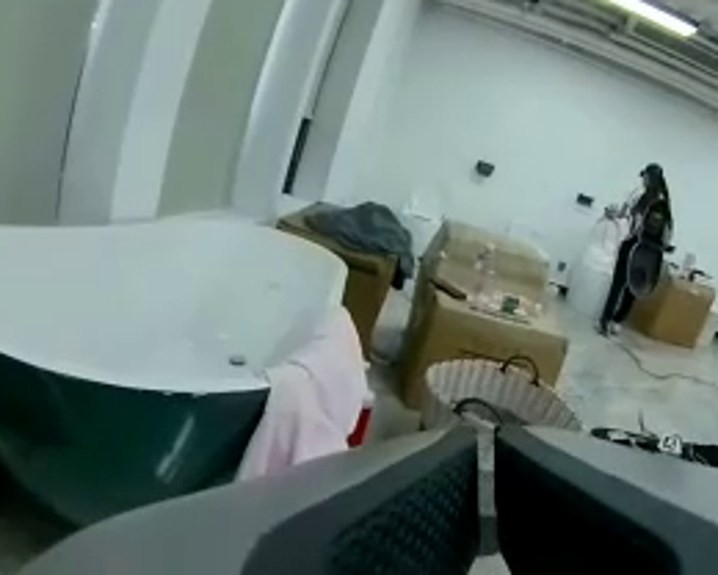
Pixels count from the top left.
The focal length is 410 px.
### I want to know how far point (307, 9) is from the camera. Tell me briefly.
Looks like 1.73 meters.

### Give an estimate of the distance between point (263, 327) and point (205, 327). Tell me briefly.
It's about 0.19 meters.

### How far is it from point (642, 366) over to point (553, 374)? Tell me briefly.
Roughly 1.60 meters in a straight line.

### So how far away from us is point (205, 327) in this picture? Tell me briefly.
Depth: 1.46 meters.

